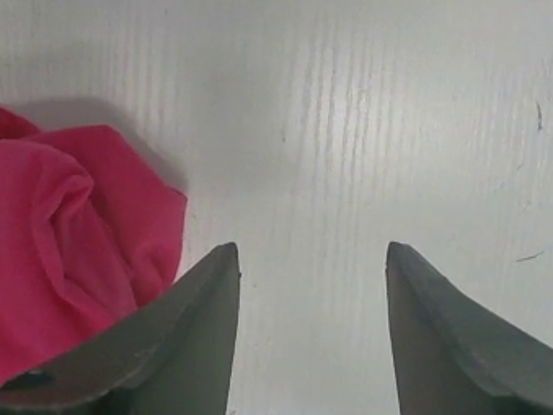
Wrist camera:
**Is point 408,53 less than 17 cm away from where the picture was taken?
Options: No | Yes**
No

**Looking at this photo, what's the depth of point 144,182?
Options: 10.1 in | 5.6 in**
10.1 in

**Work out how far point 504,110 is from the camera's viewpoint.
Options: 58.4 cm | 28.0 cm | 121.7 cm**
28.0 cm

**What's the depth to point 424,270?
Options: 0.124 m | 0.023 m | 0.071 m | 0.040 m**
0.124 m

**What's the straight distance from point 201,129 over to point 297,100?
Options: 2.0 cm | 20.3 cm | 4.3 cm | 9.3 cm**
4.3 cm

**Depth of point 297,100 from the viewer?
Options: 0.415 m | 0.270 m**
0.270 m

